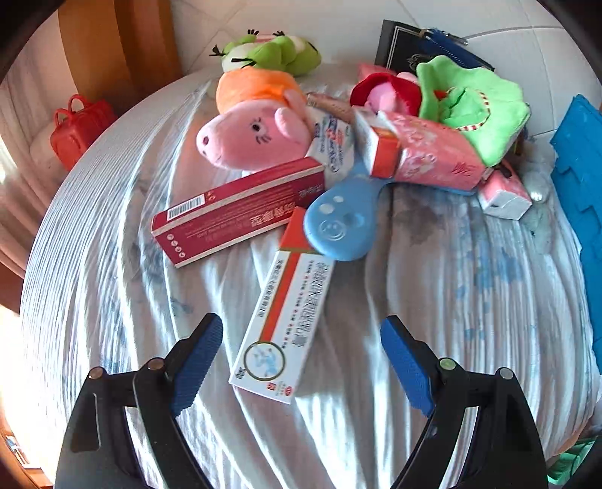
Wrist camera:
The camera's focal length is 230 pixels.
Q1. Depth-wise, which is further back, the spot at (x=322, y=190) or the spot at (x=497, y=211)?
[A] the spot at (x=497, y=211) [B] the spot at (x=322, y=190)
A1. [A]

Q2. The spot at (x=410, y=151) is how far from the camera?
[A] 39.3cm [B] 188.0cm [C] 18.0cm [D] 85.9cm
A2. [C]

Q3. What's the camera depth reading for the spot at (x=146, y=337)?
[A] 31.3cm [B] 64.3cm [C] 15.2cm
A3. [C]

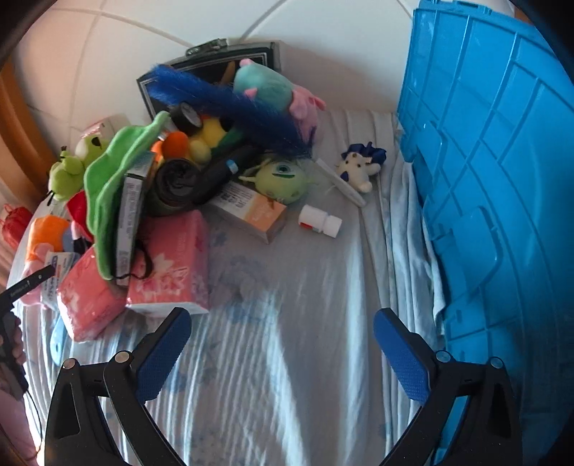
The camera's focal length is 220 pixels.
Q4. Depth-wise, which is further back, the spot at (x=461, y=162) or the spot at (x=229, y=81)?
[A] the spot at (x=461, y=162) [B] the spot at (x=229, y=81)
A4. [B]

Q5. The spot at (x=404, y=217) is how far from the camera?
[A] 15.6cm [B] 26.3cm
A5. [B]

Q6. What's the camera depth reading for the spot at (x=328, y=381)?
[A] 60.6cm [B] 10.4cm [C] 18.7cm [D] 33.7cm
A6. [C]

